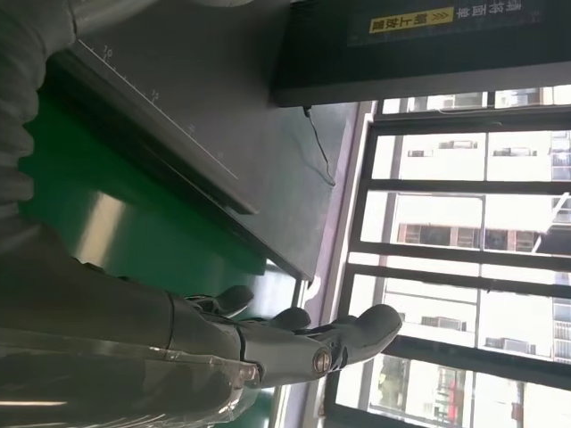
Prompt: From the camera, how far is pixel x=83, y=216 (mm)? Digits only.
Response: 348

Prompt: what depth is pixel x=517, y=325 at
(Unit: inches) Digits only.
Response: 78.8

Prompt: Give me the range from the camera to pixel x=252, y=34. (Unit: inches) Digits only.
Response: 16.1

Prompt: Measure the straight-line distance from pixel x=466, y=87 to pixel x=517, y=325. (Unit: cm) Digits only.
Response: 208.3

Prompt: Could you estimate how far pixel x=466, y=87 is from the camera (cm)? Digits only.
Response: 36.5

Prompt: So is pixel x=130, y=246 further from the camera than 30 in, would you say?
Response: Nope

